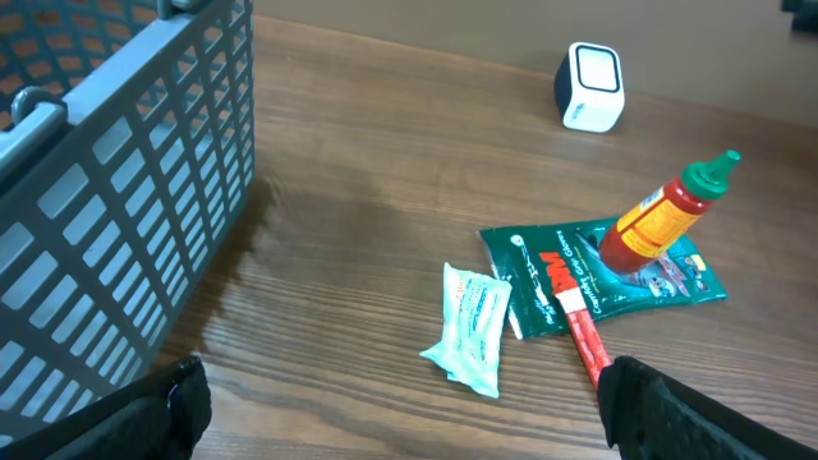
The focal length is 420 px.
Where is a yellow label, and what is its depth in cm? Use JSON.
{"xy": [648, 238], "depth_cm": 43.7}
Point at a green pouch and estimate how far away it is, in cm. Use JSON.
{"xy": [678, 281], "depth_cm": 50.6}
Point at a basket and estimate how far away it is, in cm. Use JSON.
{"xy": [125, 70], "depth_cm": 18.8}
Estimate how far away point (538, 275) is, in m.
0.47
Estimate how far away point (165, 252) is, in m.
0.31
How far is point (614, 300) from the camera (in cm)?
47.1
